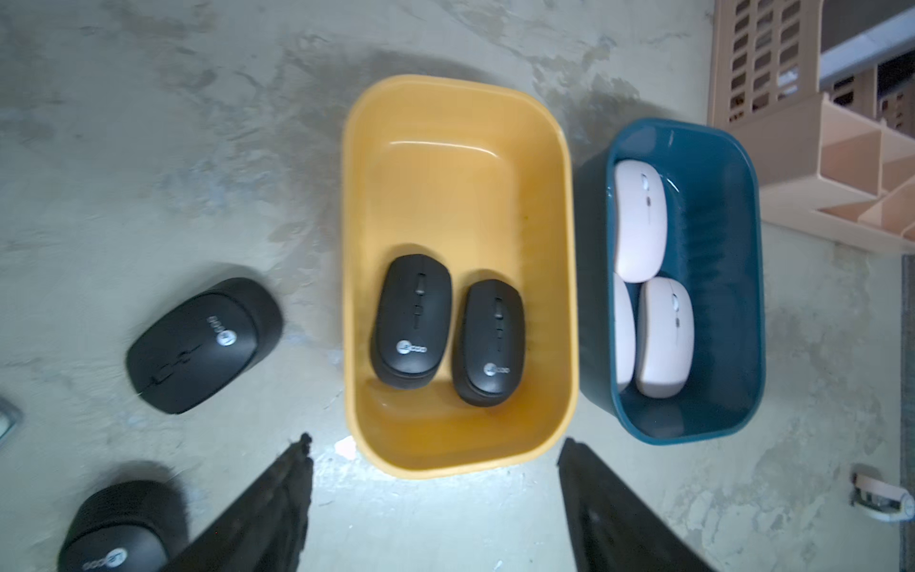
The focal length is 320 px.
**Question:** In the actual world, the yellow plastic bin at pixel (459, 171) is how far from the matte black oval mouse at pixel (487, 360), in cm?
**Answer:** 15.1

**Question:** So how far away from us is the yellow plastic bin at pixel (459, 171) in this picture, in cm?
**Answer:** 27.8

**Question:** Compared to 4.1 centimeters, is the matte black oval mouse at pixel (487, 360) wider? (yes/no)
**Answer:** Yes.

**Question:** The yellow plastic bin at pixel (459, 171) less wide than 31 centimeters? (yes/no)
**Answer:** Yes.

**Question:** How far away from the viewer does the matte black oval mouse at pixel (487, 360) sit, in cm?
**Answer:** 24.9

